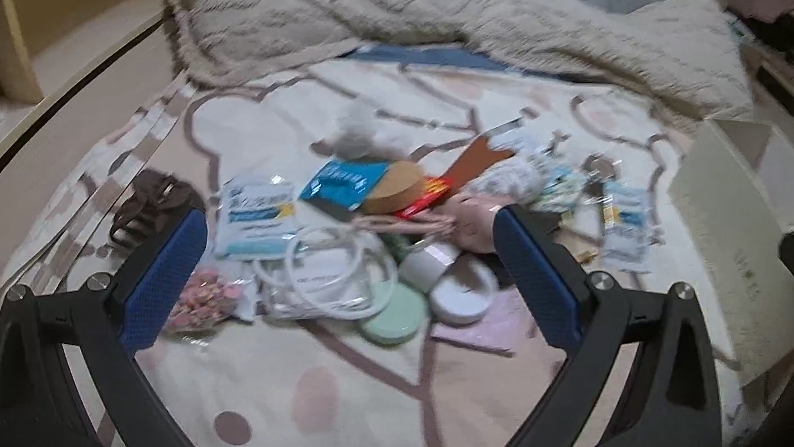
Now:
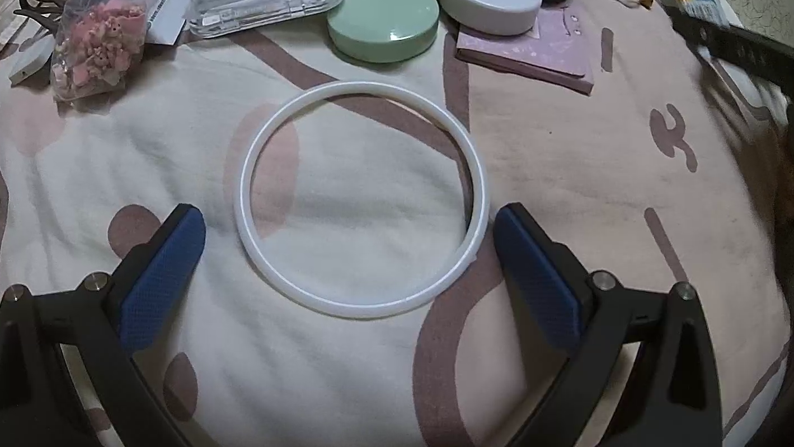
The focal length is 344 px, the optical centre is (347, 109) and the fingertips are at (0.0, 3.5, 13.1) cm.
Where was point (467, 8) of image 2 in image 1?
[444, 313]
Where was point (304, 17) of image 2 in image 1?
[344, 319]
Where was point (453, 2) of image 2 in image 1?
[436, 307]
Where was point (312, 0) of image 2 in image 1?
[349, 309]
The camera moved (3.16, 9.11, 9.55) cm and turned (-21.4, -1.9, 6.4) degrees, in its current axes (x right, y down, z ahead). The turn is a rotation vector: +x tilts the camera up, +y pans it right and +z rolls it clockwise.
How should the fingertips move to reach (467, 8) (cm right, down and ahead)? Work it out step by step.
In image 1: (444, 313)
Lens distortion: too large to triangulate
Estimated depth ≈ 13.8 cm
Right of the camera ≈ 5.2 cm
Down from the camera ≈ -4.4 cm
Offset = (right, down, depth) - fingertips = (5.2, -4.4, 13.8) - (0.0, 3.5, 13.1) = (5.2, -7.9, 0.7) cm
Between the fingers? no
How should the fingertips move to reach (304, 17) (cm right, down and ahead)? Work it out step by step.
In image 1: (344, 319)
Lens distortion: too large to triangulate
Estimated depth ≈ 15.1 cm
Right of the camera ≈ -1.9 cm
Down from the camera ≈ -4.2 cm
Offset = (right, down, depth) - fingertips = (-1.9, -4.2, 15.1) - (0.0, 3.5, 13.1) = (-1.9, -7.7, 2.0) cm
Between the fingers? no
